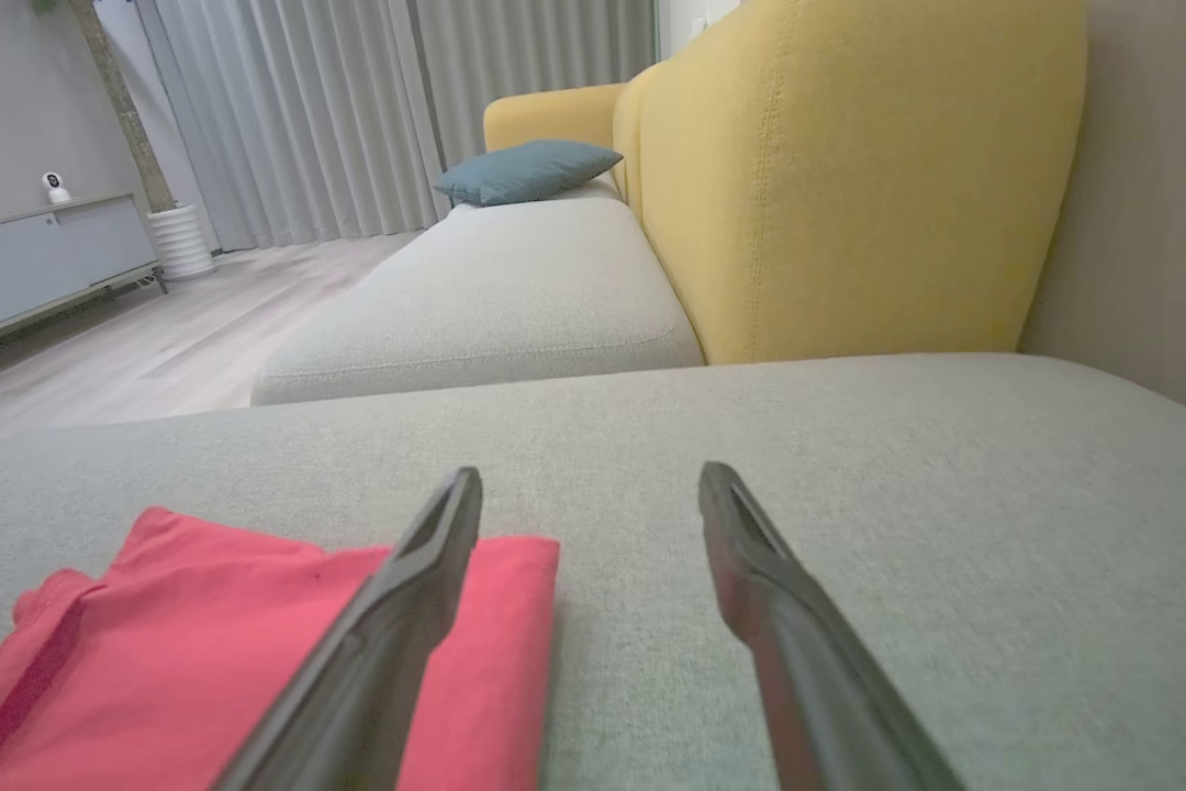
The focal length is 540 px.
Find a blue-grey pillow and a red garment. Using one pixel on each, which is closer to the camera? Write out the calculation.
Blue-grey pillow: pixel (516, 174), depth ≈ 158.5 cm
Red garment: pixel (149, 655), depth ≈ 18.7 cm
Depths: 18.7 < 158.5
Answer: red garment
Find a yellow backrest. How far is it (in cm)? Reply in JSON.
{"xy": [858, 124], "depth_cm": 44.6}
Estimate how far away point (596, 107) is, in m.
2.51
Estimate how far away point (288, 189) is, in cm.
353.2
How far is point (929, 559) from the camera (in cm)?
23.1
